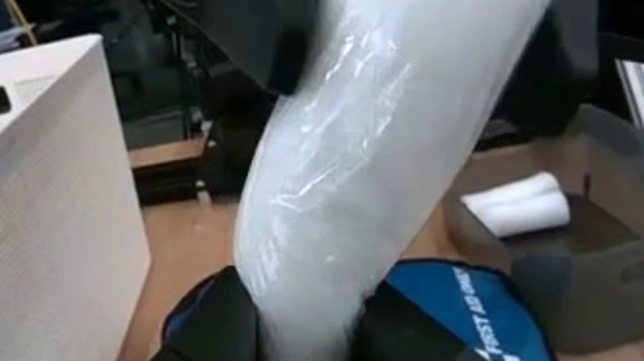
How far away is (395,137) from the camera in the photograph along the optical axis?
0.269 feet

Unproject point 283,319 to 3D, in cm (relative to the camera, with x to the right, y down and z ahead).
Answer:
(-0.6, 1.9, 8.7)

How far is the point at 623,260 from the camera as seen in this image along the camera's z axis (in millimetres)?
413

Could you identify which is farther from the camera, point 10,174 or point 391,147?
point 10,174

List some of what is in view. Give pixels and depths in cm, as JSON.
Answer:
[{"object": "roll", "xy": [402, 121], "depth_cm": 8.1}]

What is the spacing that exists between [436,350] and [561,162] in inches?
22.60

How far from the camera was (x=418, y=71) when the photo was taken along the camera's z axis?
80mm

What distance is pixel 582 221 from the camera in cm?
55.4

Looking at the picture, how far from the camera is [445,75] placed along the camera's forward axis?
8.0 centimetres

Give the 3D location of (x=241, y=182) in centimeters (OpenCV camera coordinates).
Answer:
(-9.2, 0.2, 69.5)

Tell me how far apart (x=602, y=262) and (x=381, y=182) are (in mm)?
366

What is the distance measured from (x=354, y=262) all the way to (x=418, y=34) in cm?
3.0

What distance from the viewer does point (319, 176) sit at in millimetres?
84

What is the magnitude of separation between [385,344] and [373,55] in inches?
1.40

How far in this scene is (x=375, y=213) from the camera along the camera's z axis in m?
0.09

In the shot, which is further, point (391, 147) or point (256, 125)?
point (256, 125)

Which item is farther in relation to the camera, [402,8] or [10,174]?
[10,174]

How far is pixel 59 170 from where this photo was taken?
0.39m
